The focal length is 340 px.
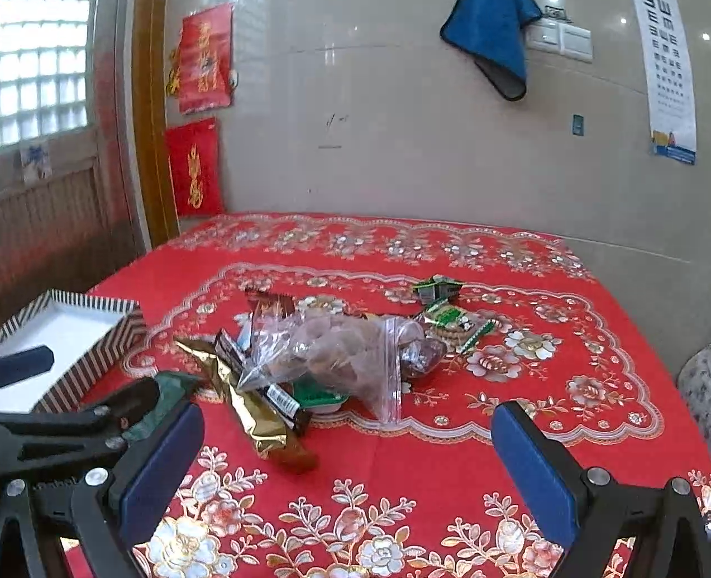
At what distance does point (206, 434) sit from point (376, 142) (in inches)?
25.81

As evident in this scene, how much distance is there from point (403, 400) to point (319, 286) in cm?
22.4

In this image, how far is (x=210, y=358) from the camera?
27.1 cm

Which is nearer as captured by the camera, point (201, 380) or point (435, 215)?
point (201, 380)

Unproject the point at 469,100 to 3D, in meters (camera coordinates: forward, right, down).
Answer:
(0.618, 0.240, -0.398)

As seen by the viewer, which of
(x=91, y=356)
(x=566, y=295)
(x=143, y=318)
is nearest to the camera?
(x=91, y=356)

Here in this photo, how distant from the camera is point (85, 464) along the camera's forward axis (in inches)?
2.96

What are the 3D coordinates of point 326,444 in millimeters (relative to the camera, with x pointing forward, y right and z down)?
(237, -21, 115)

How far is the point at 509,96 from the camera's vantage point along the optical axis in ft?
1.882

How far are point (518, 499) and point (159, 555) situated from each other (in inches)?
9.42

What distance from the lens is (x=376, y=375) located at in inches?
10.10

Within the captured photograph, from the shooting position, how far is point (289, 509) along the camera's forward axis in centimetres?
18.6

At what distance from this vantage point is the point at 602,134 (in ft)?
1.872

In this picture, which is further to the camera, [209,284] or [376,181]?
[376,181]

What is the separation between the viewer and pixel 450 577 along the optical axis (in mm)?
141

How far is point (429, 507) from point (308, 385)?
0.422ft

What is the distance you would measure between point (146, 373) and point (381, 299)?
0.287 metres

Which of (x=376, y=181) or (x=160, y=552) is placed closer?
(x=160, y=552)

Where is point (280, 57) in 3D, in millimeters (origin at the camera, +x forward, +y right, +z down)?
(645, -168, -533)

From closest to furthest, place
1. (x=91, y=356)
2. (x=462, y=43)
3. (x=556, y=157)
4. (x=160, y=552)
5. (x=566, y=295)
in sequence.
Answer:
(x=160, y=552) → (x=91, y=356) → (x=566, y=295) → (x=462, y=43) → (x=556, y=157)

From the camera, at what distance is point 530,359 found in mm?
317

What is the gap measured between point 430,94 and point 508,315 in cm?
50.1

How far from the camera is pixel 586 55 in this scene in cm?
50.2
